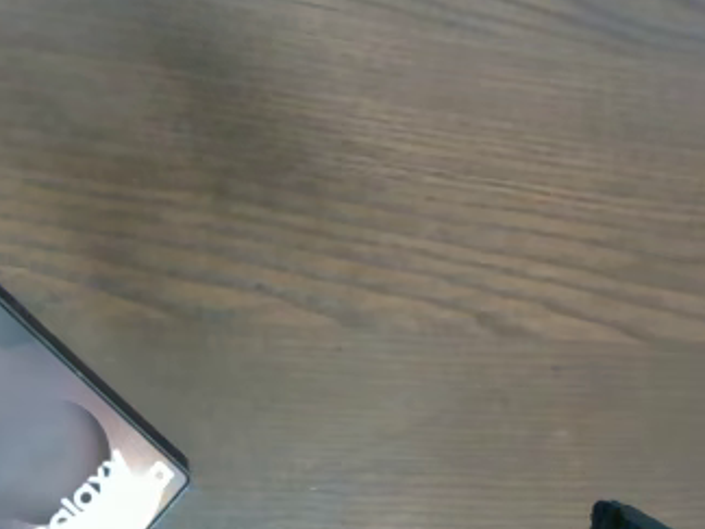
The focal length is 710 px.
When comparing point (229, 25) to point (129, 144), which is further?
point (229, 25)

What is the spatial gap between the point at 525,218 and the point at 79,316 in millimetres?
261

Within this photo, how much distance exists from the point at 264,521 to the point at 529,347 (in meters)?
0.179

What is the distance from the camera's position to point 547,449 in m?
0.400

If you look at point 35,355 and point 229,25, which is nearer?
point 35,355

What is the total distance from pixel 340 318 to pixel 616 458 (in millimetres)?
177

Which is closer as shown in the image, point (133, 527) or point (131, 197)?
point (133, 527)

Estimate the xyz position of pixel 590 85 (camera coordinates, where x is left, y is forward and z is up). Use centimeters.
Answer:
(-15.1, 47.5, 11.4)

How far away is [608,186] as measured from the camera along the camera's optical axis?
459mm

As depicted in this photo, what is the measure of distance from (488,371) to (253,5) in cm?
25.1

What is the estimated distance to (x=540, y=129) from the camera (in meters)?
0.455

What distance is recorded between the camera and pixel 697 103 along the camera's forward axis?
49.8cm

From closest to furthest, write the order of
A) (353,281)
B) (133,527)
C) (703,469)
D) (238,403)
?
(133,527)
(238,403)
(353,281)
(703,469)

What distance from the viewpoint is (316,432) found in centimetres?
36.4

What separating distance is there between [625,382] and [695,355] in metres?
0.052

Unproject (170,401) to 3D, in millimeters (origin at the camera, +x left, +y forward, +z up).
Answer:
(92, 345, -69)

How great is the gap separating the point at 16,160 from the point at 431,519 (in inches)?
11.28

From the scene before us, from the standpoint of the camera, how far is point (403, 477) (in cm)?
37.1

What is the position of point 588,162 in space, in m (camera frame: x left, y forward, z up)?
(-0.144, 0.459, 0.063)

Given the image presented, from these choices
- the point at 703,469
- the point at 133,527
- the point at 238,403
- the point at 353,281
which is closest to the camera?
the point at 133,527

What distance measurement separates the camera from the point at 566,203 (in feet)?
1.463

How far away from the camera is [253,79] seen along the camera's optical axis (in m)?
0.405

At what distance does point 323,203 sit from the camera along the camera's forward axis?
15.67 inches
